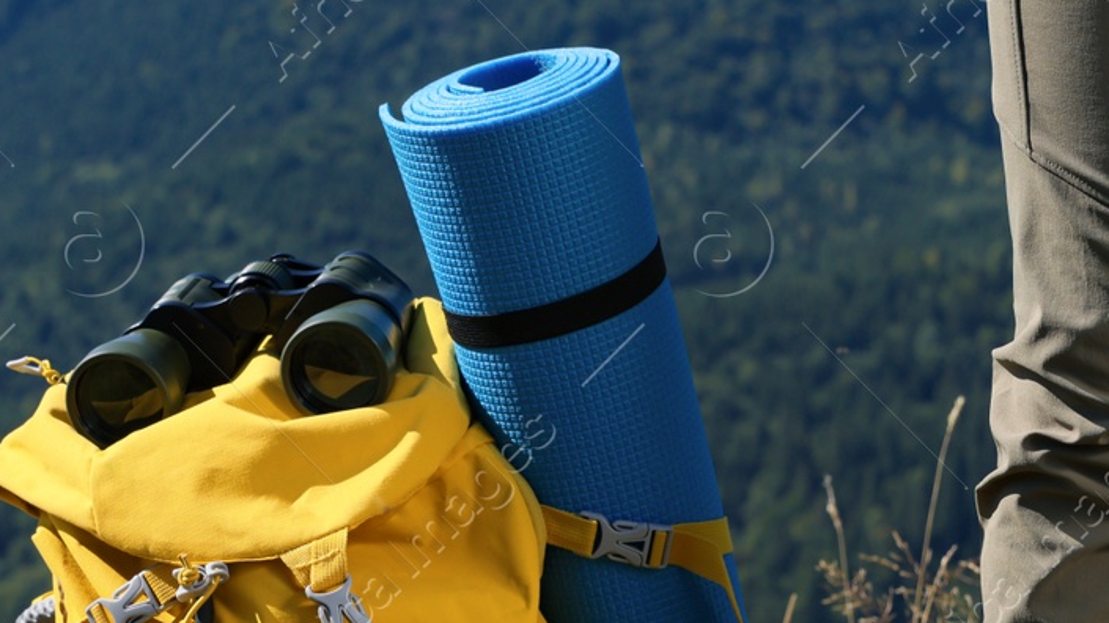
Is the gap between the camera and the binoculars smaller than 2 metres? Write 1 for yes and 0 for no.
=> 1
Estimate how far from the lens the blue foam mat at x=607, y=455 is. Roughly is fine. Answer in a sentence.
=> The distance from the camera to the blue foam mat at x=607, y=455 is 1.3 metres.
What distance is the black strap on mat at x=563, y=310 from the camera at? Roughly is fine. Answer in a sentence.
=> The estimated depth of the black strap on mat at x=563, y=310 from the camera is 1.3 metres.
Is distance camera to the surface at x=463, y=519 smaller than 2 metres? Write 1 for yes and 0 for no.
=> 1
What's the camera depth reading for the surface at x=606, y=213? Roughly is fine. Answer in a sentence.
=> The photo places the surface at x=606, y=213 at a depth of 1.3 metres.
